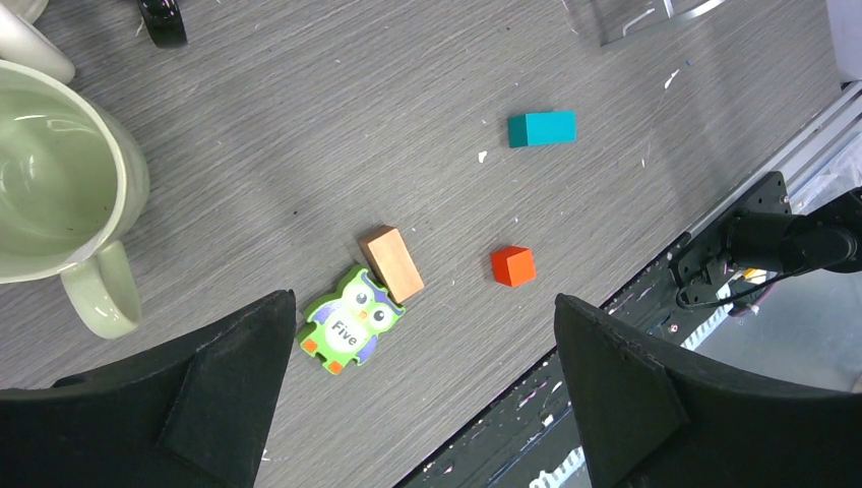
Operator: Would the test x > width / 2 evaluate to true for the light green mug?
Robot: no
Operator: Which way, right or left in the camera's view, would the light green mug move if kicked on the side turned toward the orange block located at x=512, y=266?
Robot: left
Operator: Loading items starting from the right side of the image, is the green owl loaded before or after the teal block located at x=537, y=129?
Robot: after
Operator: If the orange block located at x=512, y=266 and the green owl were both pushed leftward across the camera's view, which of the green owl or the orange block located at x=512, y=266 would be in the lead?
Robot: the green owl
